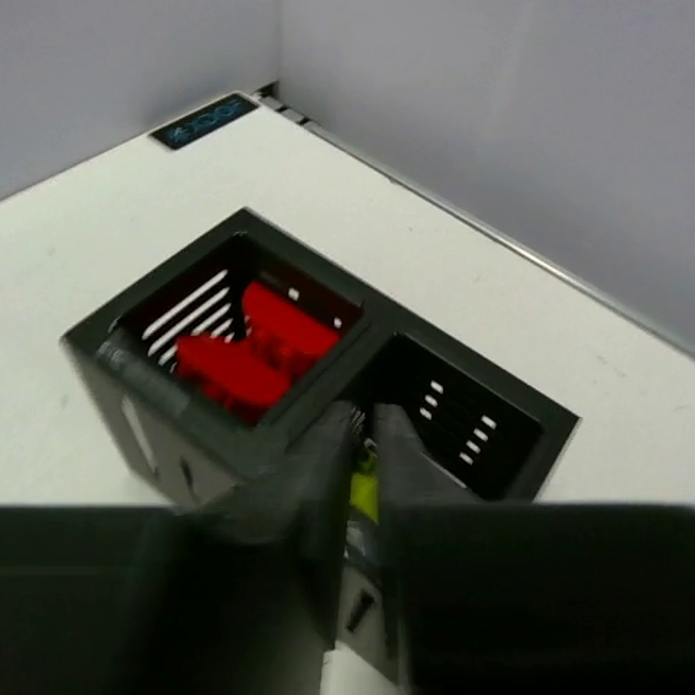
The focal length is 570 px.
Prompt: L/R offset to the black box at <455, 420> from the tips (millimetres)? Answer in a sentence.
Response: It comes to 38 mm to the right.

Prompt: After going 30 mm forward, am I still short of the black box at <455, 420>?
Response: yes

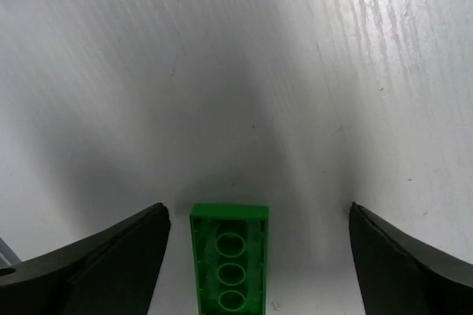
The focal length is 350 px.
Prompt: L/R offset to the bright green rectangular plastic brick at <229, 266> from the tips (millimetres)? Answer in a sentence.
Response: It comes to 13 mm to the left.

